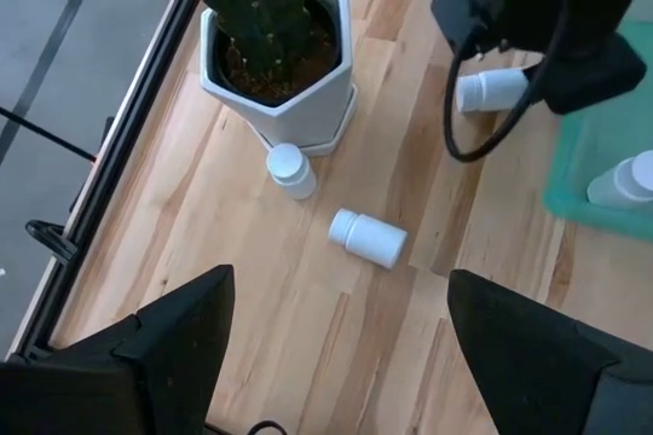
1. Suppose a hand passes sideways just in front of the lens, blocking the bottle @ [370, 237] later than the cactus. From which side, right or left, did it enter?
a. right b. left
b
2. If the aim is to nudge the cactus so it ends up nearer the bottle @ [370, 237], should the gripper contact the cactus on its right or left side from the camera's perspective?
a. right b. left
b
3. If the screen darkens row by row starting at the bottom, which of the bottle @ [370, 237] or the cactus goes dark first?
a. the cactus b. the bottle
b
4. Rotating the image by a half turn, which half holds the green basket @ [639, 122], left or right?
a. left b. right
a
